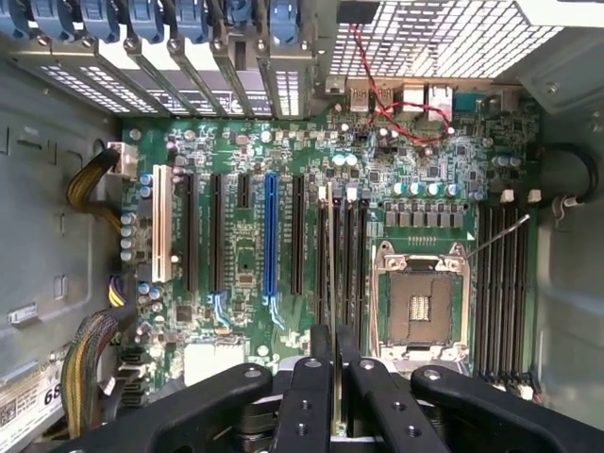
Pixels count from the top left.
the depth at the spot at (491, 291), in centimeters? 28.4 cm.
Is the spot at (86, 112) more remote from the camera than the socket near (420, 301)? No.
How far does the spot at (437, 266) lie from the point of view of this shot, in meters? 0.285 m.
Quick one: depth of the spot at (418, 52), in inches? 8.2 in.
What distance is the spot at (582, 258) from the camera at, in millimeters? 247 mm.
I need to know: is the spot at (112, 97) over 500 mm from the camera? No.
